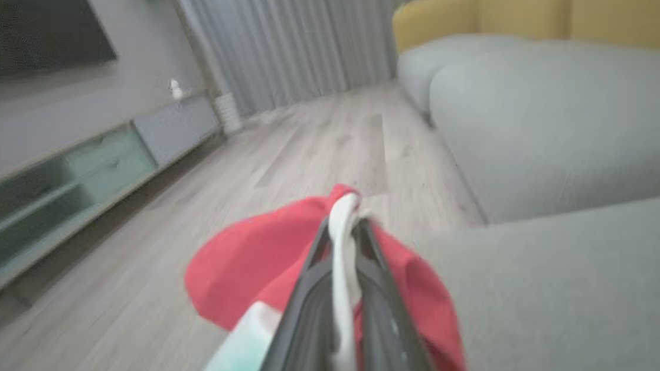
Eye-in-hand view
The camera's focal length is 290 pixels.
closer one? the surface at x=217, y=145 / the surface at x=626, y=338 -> surface at x=626, y=338
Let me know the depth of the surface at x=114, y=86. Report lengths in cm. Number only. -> 213
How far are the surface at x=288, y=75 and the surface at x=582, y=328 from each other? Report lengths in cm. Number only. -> 364
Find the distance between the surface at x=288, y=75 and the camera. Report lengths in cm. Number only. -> 348
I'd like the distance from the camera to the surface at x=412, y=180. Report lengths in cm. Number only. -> 118
